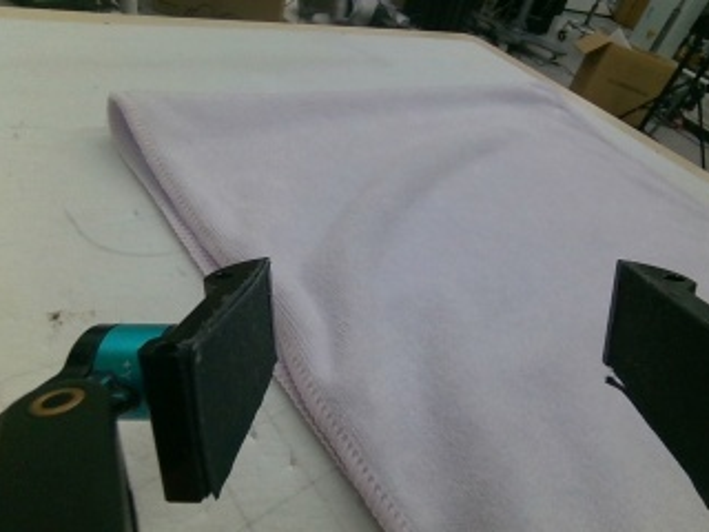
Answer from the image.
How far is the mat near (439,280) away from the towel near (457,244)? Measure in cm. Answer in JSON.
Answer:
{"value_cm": 3.3}
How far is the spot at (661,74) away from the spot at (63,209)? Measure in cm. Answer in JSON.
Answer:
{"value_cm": 287.0}
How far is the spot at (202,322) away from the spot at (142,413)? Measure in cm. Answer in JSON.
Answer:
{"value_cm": 1.6}
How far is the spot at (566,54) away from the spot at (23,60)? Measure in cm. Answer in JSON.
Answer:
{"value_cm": 367.9}
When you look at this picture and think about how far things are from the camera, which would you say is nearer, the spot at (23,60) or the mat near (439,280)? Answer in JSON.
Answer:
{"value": "mat near (439,280)"}
